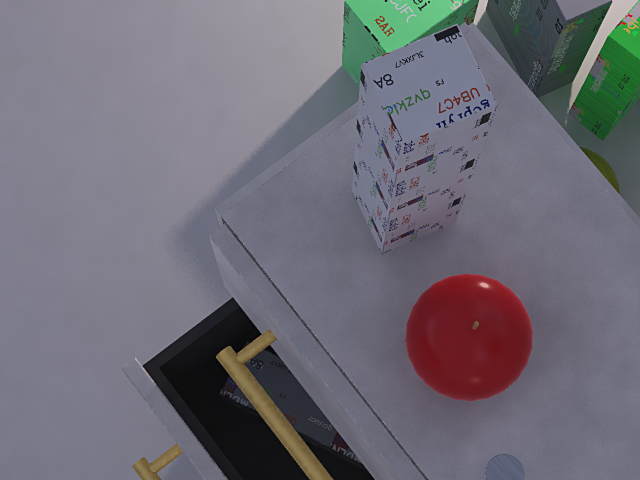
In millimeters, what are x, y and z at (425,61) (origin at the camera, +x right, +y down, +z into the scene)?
(45, -76, 635)

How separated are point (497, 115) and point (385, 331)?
0.140 m

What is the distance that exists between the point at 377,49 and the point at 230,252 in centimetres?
41.5

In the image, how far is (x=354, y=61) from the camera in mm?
1297

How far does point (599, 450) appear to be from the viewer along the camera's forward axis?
80.3 centimetres

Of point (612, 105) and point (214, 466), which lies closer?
point (214, 466)

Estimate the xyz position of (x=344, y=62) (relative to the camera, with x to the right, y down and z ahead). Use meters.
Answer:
(0.022, -0.158, 1.331)

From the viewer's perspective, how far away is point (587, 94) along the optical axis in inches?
50.02

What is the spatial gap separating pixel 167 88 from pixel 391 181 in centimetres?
68.5

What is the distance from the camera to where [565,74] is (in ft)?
4.283

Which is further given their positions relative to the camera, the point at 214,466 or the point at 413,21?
the point at 413,21

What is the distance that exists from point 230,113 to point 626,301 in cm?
59.1

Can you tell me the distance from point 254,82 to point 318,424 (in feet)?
1.282

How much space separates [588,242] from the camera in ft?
2.720

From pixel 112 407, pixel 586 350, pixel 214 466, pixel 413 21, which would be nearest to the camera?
pixel 586 350

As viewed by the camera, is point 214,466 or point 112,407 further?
point 112,407

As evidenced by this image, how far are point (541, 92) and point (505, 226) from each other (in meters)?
0.519

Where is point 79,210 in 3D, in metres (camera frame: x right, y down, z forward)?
(-0.212, -0.026, 1.317)

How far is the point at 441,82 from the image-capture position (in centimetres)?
63.3

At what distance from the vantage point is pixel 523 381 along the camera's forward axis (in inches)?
31.94

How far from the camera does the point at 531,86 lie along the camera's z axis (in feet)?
4.341

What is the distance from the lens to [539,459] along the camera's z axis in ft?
2.630

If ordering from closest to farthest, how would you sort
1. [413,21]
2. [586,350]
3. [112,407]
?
[586,350] → [413,21] → [112,407]
